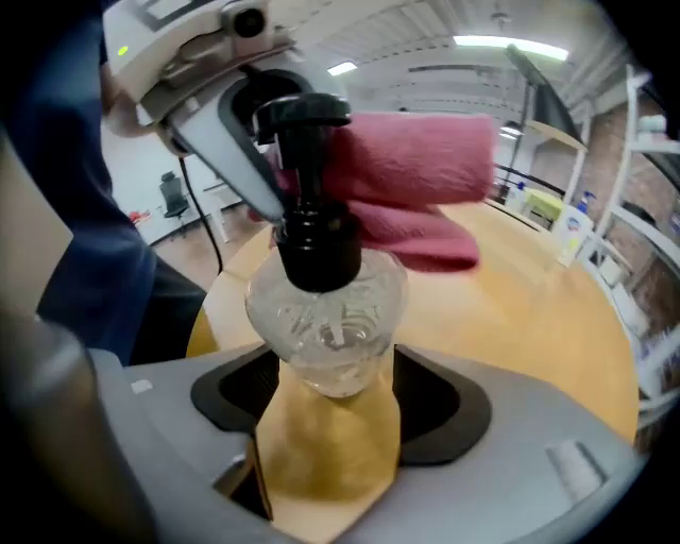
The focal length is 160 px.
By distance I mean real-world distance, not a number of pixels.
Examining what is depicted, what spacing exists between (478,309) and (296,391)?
0.732 ft

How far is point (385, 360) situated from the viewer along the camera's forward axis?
0.440ft

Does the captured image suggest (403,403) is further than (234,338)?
No

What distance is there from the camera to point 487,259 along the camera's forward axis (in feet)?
0.732

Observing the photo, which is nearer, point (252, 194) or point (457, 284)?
point (252, 194)

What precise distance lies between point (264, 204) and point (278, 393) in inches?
5.93

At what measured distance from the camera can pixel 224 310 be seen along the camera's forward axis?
19.0 centimetres

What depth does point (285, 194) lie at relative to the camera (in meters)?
0.083

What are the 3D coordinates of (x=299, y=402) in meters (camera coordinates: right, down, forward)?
(-0.032, 0.114, 0.110)

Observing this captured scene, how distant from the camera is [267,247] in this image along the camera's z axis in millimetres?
308

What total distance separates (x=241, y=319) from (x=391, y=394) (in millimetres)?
184

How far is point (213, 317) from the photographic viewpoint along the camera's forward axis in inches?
7.12

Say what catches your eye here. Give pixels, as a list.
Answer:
- soap dispenser (324,308)

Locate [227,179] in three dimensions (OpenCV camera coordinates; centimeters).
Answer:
(-6.0, -4.8, 7.1)

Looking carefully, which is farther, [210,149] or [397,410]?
[397,410]

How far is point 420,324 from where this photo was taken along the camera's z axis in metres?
0.158

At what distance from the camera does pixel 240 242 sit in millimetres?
1990

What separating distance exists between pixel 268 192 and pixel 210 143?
47 mm
